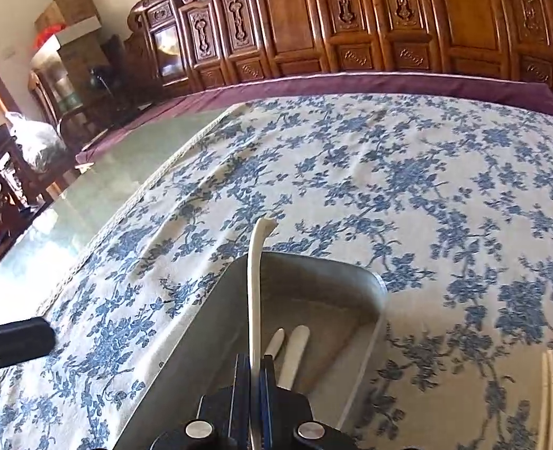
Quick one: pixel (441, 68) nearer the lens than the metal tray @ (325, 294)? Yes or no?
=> No.
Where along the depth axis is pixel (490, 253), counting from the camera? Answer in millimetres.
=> Pixel (490, 253) sits about 254 millimetres away.
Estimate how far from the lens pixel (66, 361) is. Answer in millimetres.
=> Looks like 275 millimetres.
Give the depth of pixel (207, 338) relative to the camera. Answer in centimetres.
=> It's 22.6 centimetres away.
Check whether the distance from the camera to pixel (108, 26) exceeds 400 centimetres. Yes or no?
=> No.
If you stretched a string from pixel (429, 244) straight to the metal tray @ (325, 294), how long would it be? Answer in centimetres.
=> Close to 11.7 centimetres.
